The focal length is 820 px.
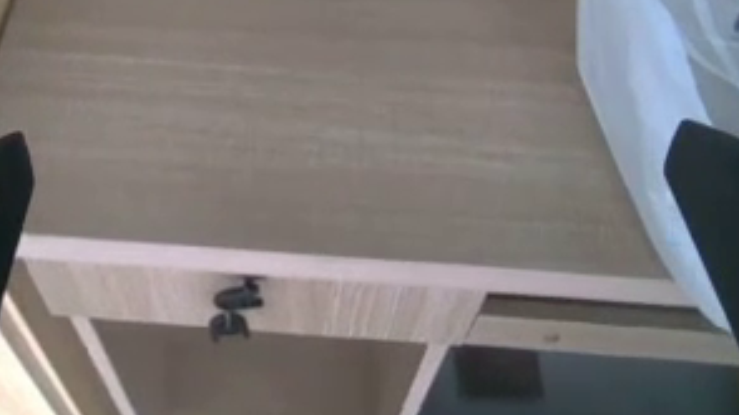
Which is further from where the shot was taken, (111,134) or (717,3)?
(717,3)

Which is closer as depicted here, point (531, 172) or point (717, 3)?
point (531, 172)

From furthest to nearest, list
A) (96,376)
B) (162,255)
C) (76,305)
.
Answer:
1. (96,376)
2. (76,305)
3. (162,255)

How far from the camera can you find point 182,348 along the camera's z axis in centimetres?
101.3

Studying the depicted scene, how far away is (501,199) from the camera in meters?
0.473

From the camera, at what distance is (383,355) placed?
0.937 meters

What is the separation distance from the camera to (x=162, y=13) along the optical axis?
1.702ft

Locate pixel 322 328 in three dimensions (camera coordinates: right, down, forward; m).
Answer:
(-0.033, 0.083, 0.566)

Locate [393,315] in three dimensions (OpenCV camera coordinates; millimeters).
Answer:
(14, 71, 546)

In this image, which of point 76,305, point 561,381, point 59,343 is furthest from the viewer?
point 561,381

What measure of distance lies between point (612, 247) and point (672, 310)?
0.116 m

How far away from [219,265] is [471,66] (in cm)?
20.5

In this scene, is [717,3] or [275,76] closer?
[275,76]

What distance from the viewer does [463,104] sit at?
50.8 centimetres

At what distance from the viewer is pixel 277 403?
0.994m

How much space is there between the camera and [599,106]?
0.485 meters

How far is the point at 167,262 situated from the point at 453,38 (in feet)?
0.771

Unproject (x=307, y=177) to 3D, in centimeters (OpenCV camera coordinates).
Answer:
(-3.6, -1.7, 46.5)

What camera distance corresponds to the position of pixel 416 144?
1.597 feet

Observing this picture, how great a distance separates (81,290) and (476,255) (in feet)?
0.827

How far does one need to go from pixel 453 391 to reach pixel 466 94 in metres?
0.732

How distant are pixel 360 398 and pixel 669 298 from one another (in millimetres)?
594

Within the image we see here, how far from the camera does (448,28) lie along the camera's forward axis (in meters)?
0.540
